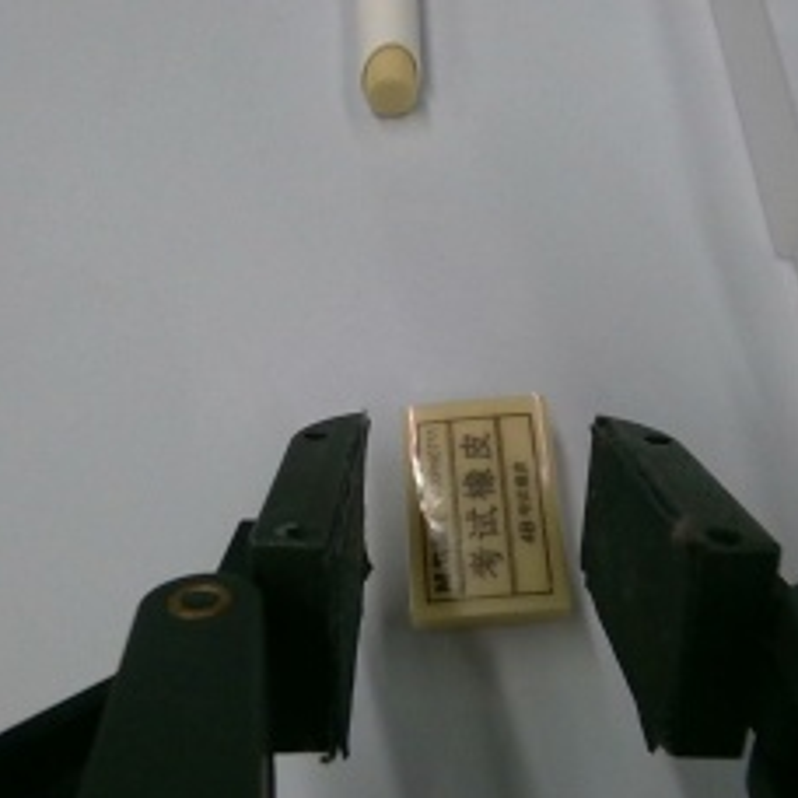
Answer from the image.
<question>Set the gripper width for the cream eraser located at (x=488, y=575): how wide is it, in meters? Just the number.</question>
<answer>0.021</answer>
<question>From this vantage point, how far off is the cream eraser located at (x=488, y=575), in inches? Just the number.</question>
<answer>4.2</answer>
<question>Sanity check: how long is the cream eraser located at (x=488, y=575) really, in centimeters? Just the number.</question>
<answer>3.3</answer>
